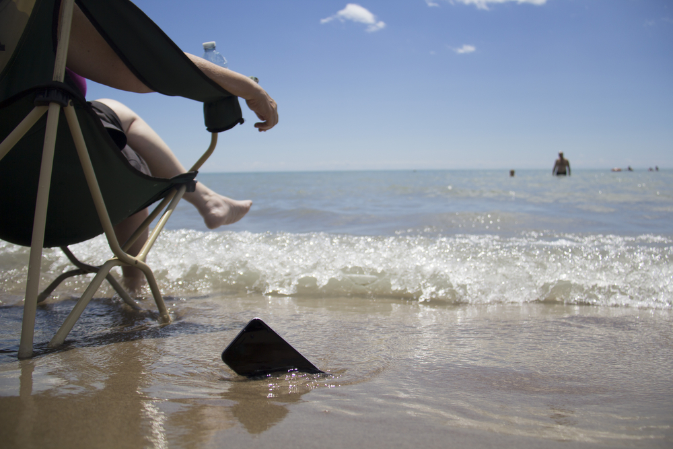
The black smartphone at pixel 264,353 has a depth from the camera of six hundred eleven millimetres.
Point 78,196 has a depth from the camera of seven hundred thirty-two millimetres.
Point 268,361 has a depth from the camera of six hundred eleven millimetres.
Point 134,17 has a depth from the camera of six hundred fifty millimetres.
